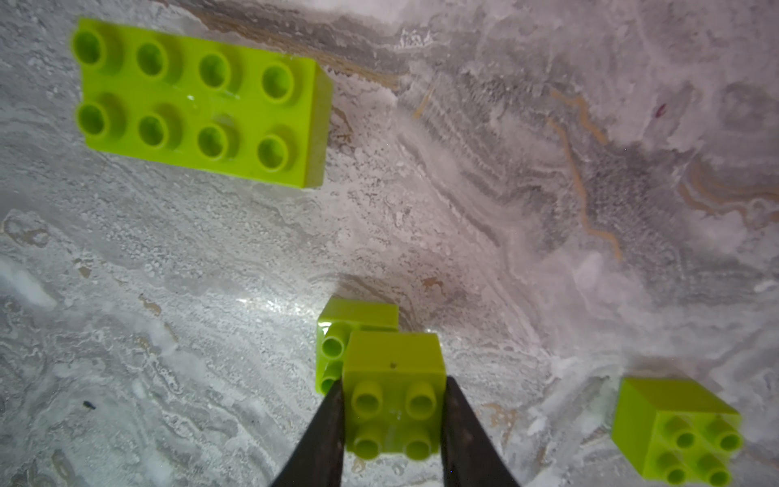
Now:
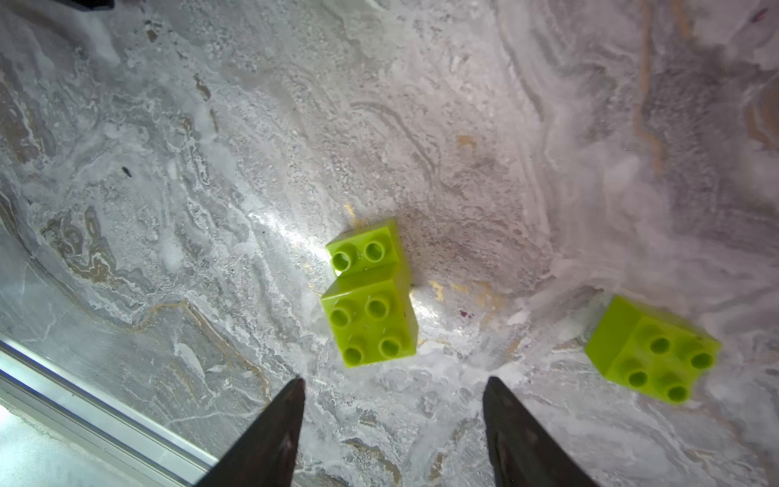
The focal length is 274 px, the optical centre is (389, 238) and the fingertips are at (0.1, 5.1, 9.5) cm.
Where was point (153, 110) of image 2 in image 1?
[104, 338]
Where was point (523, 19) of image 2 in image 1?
[451, 165]
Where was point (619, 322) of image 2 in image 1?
[636, 413]
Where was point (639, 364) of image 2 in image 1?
[672, 458]
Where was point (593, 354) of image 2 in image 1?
[620, 444]
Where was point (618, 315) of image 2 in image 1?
[633, 405]
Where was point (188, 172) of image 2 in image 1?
[156, 387]
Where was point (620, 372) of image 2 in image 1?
[656, 470]
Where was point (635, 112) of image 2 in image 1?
[582, 215]
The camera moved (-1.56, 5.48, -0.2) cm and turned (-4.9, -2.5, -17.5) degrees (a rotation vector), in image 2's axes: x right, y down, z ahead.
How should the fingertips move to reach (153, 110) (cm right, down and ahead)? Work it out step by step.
Match in image 1: (104, 338)
Lens distortion: small, but non-square pixels can throw off triangulation
Estimated depth ≈ 14.6 cm
Right of the camera ≈ -12.6 cm
Down from the camera ≈ -6.4 cm
Offset = (right, down, depth) - fingertips = (-12.6, -6.4, 14.6) - (0.1, 5.1, 9.5) = (-12.7, -11.5, 5.1) cm
Between the fingers? no
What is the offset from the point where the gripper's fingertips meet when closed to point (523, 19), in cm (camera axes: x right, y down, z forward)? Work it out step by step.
Match in image 1: (451, 165)
Lens distortion: small
Without the rotation = (451, 165) rotated by (4.9, 2.5, 17.5) degrees = (489, 164)
Shift in y = 164 - 19 = 145 px
Pixels from centre = 164 - 238 = -74 px
Depth = (focal length · move down - pixels from centre · move ahead) / shift = (274 · 5.48 - (-74) · (-0.2)) / 145 = (1501.52 - 14.8) / 145 = 1486.72 / 145 = 10.3 cm
Right of the camera ≈ 5.1 cm
Down from the camera ≈ -7.7 cm
Offset = (right, down, depth) - fingertips = (5.1, -7.7, 10.3) - (0.1, 5.1, 9.5) = (5.0, -12.8, 0.8) cm
Between the fingers? no
